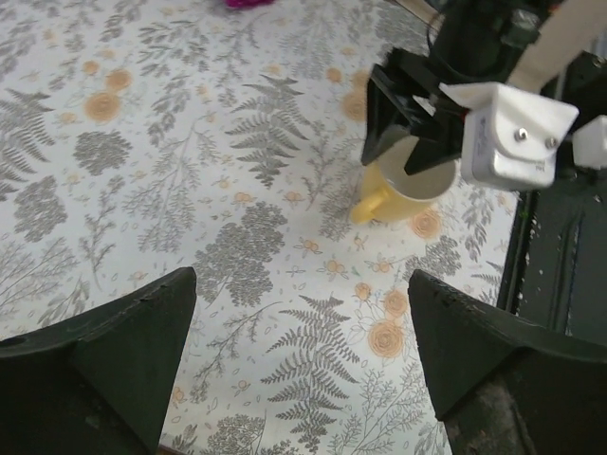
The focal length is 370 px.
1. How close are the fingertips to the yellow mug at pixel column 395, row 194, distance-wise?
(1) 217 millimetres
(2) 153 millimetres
(1)
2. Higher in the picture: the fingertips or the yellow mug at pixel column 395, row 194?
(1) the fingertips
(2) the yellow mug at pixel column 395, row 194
(2)
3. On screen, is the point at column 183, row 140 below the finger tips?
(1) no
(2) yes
(1)
